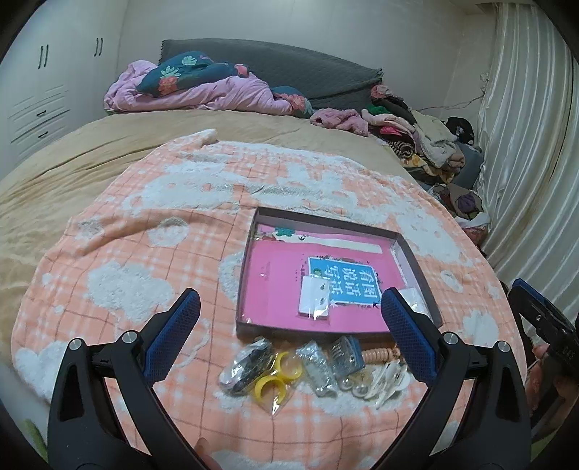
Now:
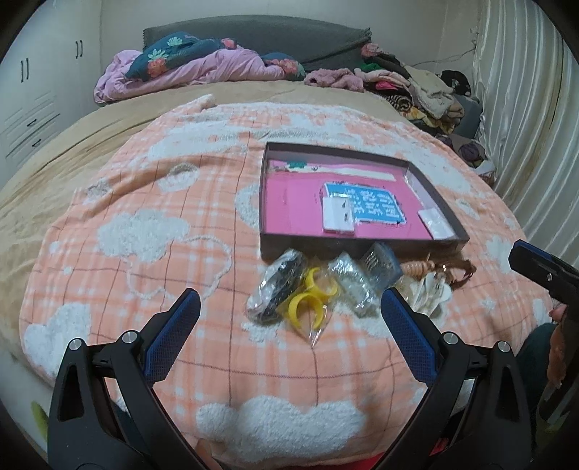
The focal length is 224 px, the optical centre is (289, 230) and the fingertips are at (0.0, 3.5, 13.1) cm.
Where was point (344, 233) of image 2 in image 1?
[317, 318]
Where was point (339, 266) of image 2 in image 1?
[306, 353]
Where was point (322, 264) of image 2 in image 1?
[291, 349]
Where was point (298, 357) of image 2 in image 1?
[259, 424]
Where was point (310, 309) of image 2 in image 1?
[274, 387]
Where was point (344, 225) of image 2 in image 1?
[319, 309]
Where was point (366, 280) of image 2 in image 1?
[329, 368]
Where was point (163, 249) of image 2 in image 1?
[147, 313]
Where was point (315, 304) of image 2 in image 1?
[279, 385]
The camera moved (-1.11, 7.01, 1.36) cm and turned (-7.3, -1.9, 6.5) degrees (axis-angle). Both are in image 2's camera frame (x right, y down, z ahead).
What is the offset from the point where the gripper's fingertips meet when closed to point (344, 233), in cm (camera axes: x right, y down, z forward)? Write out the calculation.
In image 1: (317, 318)
Lens distortion: too large to triangulate
Depth by eye ≈ 27.7 cm
Right of the camera ≈ 7.1 cm
Down from the camera ≈ 0.4 cm
From the fingertips = (right, down, depth) - fingertips = (7.1, 0.4, 27.7) - (0.0, 3.5, 13.1) = (7.1, -3.1, 14.6) cm
Is that point where the fingertips would close? no
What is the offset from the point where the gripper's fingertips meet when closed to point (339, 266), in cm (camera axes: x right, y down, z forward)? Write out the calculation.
In image 1: (306, 353)
Lens distortion: too large to triangulate
Depth by eye ≈ 22.9 cm
Right of the camera ≈ 5.4 cm
Down from the camera ≈ 3.8 cm
From the fingertips = (right, down, depth) - fingertips = (5.4, 3.8, 22.9) - (0.0, 3.5, 13.1) = (5.4, 0.3, 9.8) cm
Is that point where the fingertips would close? no
